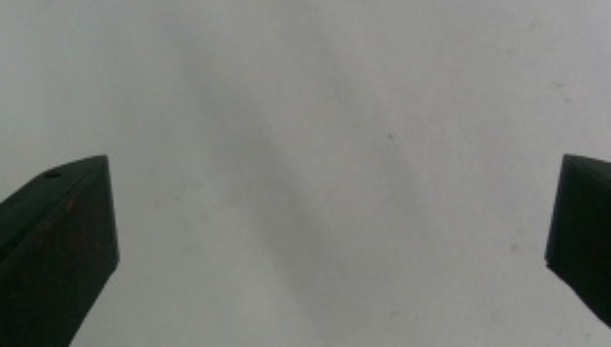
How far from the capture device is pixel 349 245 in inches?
6.84

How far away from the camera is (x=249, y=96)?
0.16 m

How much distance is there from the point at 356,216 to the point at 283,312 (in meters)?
0.04

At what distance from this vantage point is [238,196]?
170 millimetres

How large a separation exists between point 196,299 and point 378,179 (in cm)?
7.8

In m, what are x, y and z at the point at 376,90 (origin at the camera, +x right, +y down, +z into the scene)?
(0.024, -0.029, 0.165)

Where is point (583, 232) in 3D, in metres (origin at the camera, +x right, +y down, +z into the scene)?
(0.051, 0.011, 0.092)

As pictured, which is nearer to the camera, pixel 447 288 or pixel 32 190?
pixel 32 190

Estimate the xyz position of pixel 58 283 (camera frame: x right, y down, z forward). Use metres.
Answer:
(-0.037, 0.016, 0.072)

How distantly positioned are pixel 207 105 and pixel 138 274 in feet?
0.22

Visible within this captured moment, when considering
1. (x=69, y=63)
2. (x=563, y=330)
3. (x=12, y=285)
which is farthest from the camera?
(x=563, y=330)

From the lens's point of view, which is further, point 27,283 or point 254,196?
point 254,196

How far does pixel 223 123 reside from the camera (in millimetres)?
165

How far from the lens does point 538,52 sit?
6.46 inches

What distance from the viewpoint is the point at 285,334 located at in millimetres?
179

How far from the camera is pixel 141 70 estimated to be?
0.528 feet

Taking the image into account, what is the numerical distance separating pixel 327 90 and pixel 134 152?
7.0 centimetres

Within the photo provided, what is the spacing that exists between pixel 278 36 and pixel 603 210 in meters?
0.11

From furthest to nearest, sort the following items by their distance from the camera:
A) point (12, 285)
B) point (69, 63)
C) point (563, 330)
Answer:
point (563, 330) > point (69, 63) > point (12, 285)

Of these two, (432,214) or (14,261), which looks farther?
(432,214)

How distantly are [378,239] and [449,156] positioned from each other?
38mm

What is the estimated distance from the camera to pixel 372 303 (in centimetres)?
17.8

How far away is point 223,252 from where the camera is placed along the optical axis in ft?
0.57
